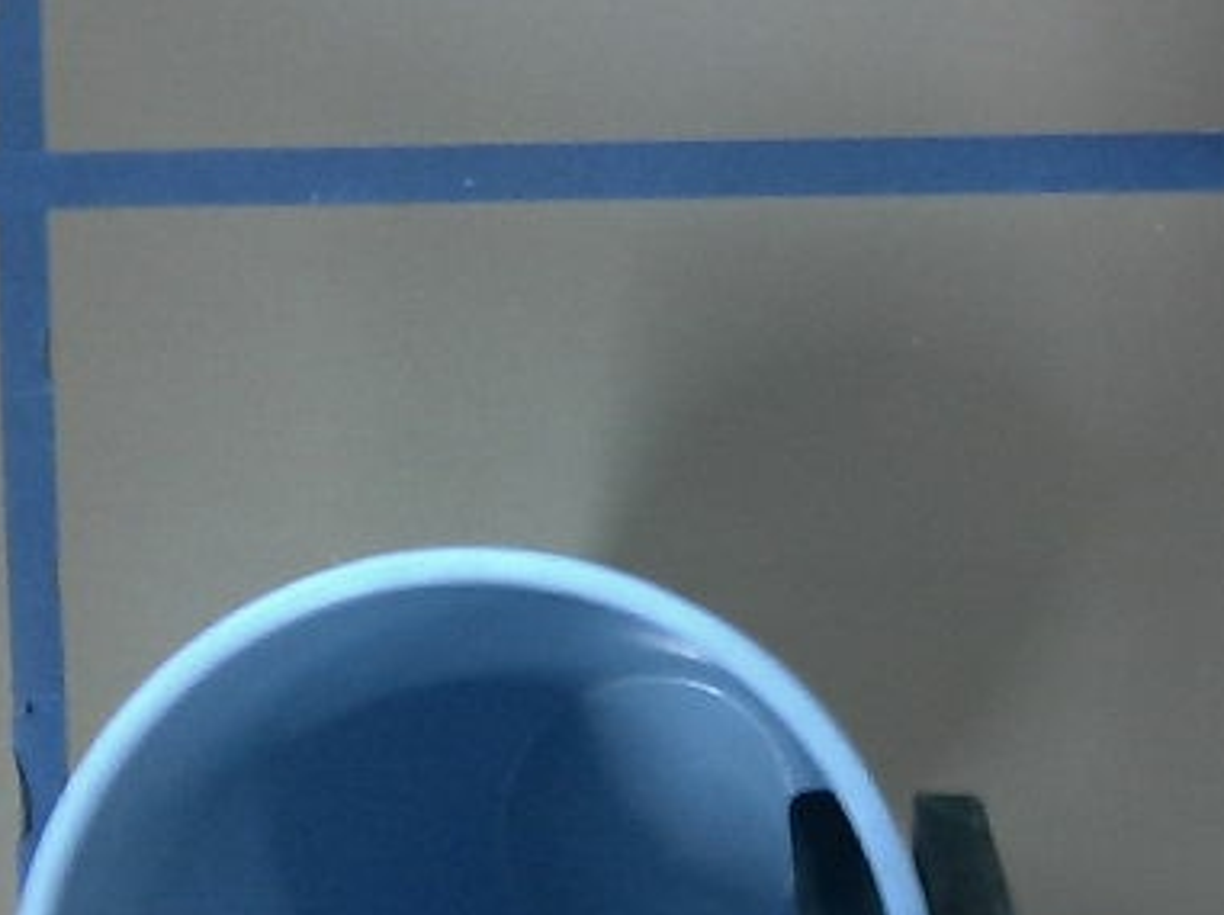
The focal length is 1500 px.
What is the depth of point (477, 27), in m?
0.255
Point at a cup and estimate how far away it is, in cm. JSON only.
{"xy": [441, 788], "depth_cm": 20.7}
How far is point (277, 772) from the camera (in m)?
0.168
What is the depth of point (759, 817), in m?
0.233
